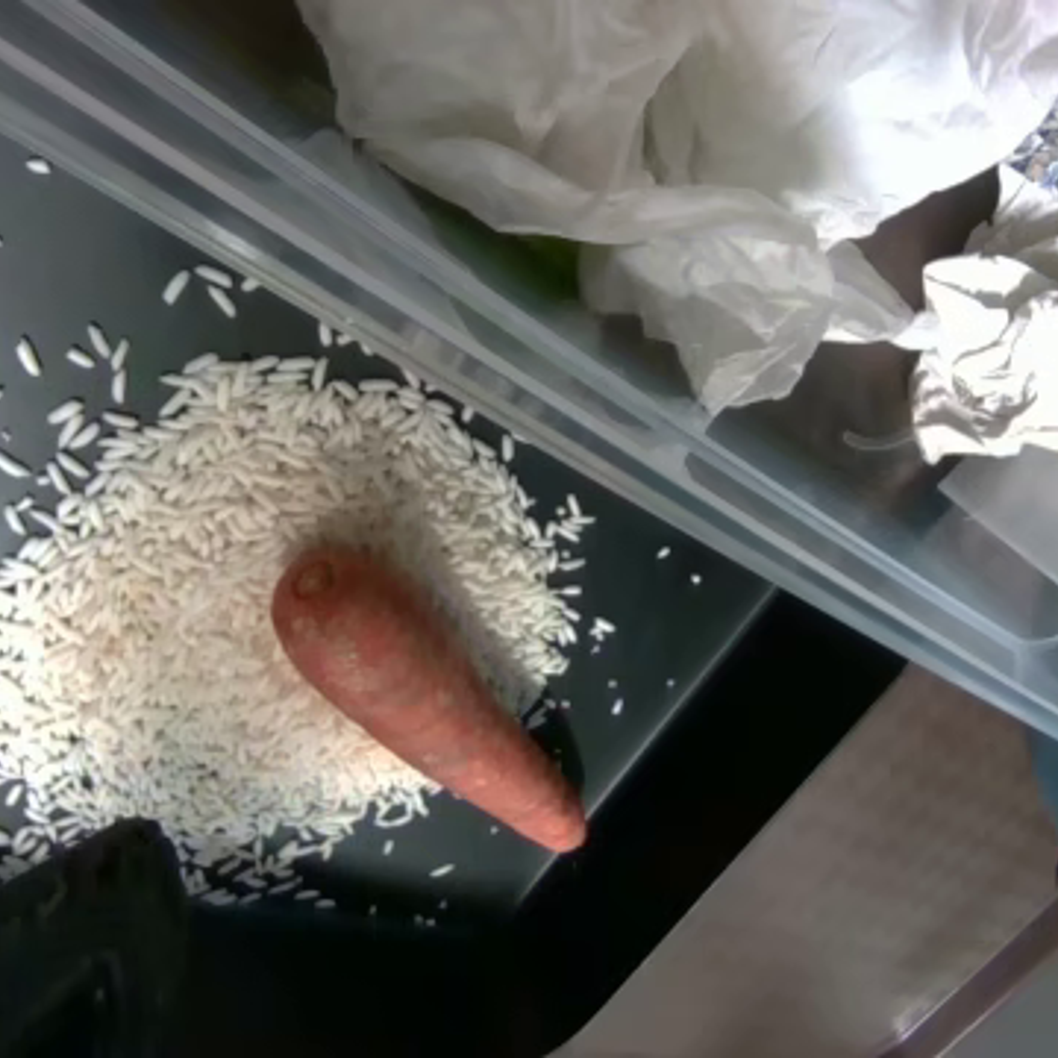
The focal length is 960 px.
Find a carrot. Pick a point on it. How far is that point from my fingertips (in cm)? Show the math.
Where the fingertips would meet: at (606, 868), depth: about 9.5 cm
Carrot: at (368, 645), depth: about 18.1 cm
Ahead = object depth - fingertip depth = 18.1 - 9.5 = 8.6 cm
Right of the fingertips: about -4.6 cm
Down from the fingertips: about -1.2 cm
Straight-line distance = sqrt(ahead^2 + right^2 + down^2) = sqrt(8.6^2 + (-4.6)^2 + (-1.2)^2) = 9.8 cm
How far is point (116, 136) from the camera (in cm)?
14.4
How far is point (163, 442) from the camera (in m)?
0.176
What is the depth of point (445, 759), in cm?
20.8
